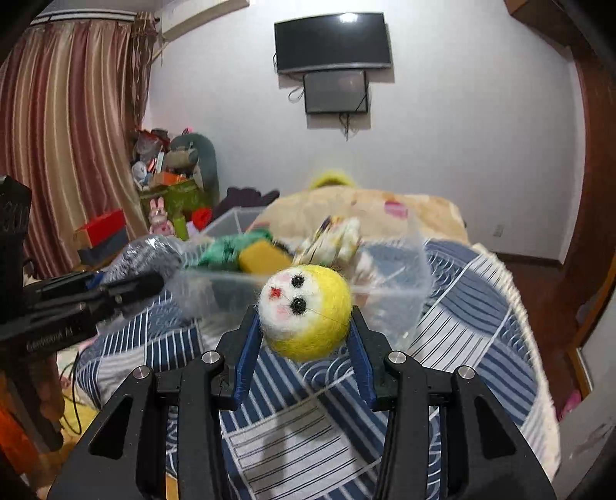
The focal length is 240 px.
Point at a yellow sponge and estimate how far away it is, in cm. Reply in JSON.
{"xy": [261, 257], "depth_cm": 20.9}
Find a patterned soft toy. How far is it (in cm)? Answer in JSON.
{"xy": [161, 226], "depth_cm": 100.2}
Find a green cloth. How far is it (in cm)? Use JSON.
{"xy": [219, 255], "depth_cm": 20.9}
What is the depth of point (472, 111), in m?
1.011
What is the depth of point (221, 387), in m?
0.064
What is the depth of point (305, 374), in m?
0.178
